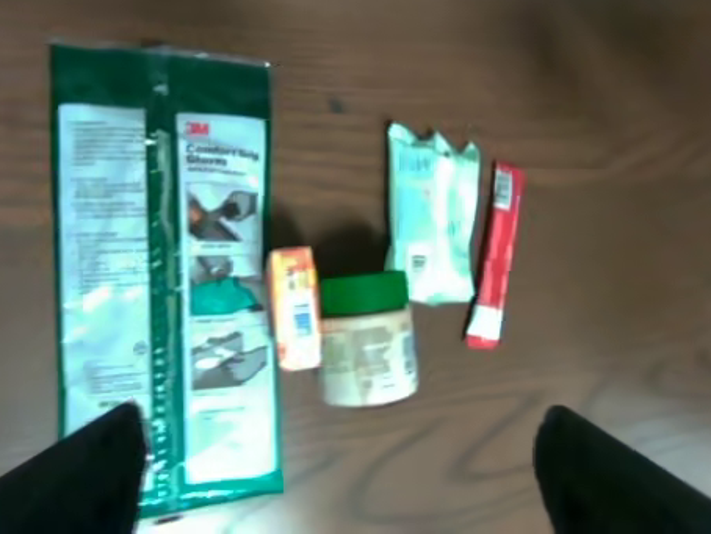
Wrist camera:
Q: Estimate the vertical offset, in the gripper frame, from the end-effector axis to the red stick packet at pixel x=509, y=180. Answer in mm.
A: Down 64 millimeters.
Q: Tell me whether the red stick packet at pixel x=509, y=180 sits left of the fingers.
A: No.
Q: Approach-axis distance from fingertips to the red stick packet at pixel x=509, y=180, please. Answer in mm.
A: Approximately 347 millimeters.
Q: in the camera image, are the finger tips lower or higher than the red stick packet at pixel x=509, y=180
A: Lower.
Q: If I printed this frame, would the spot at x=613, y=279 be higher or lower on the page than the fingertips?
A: Higher.
